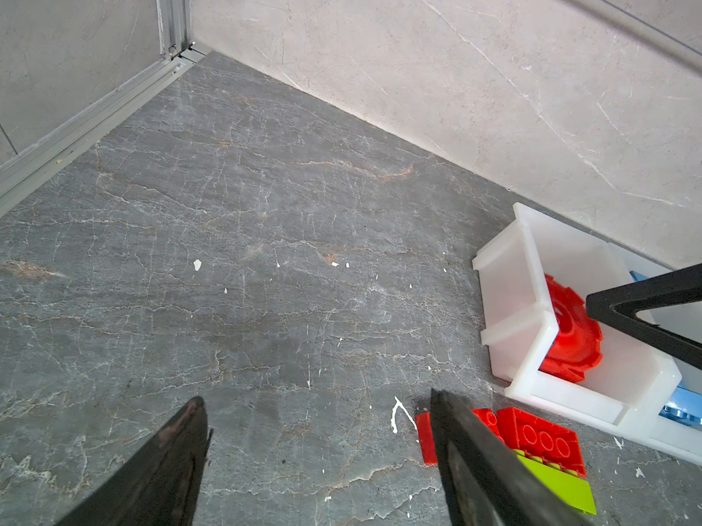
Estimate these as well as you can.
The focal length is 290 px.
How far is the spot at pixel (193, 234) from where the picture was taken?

26.0 cm.

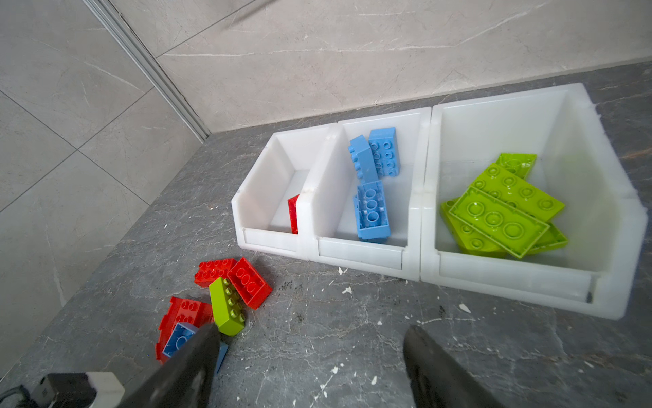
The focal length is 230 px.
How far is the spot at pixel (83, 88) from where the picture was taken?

56.0 cm.

